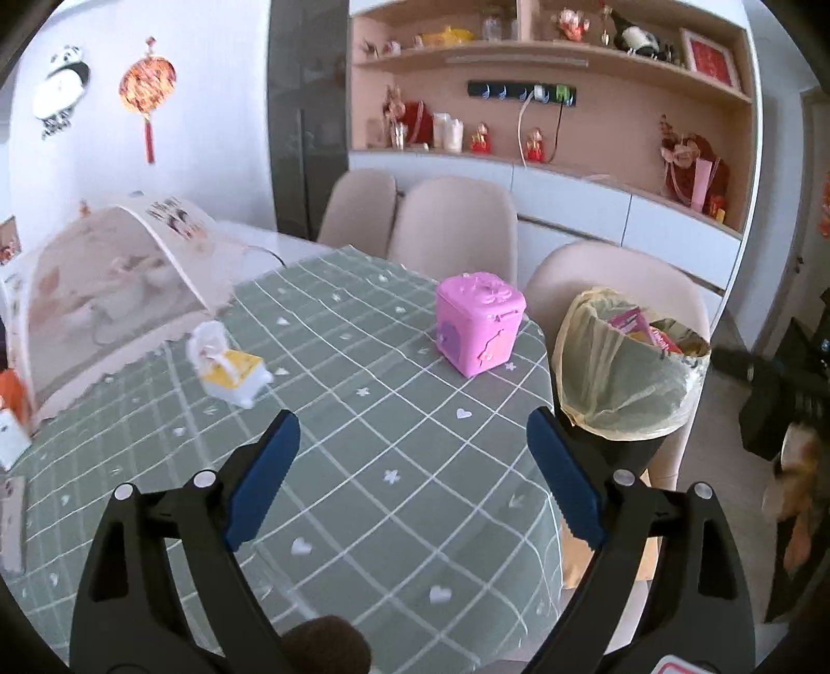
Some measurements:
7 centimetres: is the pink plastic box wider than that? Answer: Yes
